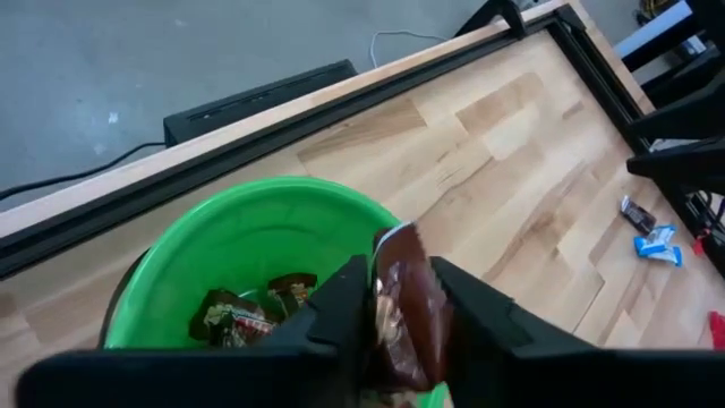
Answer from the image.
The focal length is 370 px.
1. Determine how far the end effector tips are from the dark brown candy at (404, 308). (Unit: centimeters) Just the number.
2.7
